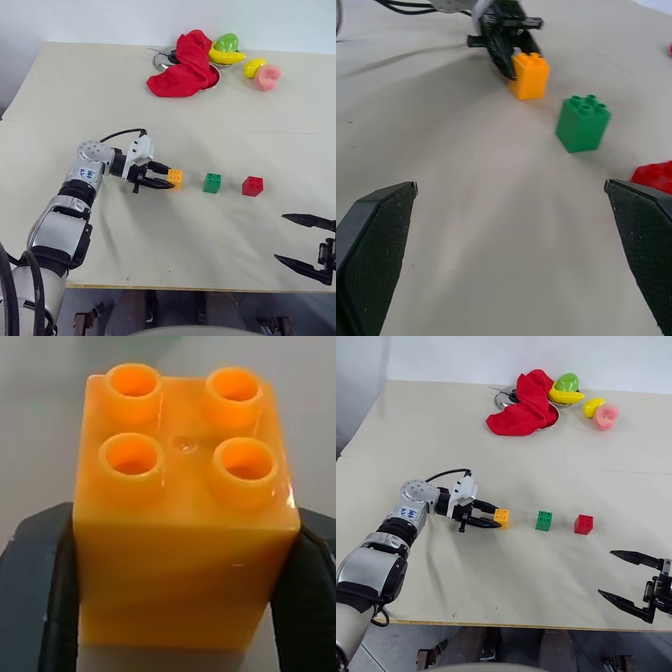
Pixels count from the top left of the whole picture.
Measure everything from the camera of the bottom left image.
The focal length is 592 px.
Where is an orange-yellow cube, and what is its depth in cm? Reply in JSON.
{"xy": [179, 507], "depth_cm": 8.5}
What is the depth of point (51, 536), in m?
0.082
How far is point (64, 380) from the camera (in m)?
0.159
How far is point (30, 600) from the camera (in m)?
0.069
